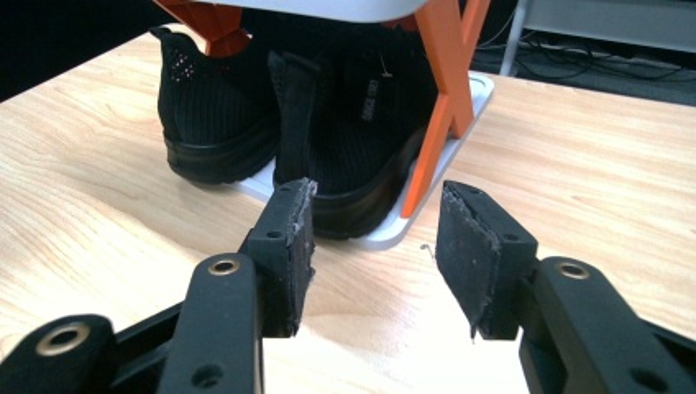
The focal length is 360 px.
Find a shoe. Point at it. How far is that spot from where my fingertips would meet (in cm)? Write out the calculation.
Where the fingertips would meet: at (375, 217), depth ≈ 11.2 cm
Shoe: at (357, 96), depth ≈ 26.4 cm
Ahead = object depth - fingertip depth = 26.4 - 11.2 = 15.2 cm
Right of the fingertips ≈ -0.2 cm
Down from the fingertips ≈ -8.1 cm
Total distance = √(ahead² + right² + down²) = √(15.2² + (-0.2)² + (-8.1)²) = 17.2 cm
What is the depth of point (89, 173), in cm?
35.5
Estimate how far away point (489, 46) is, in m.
1.846
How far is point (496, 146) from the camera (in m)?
0.329
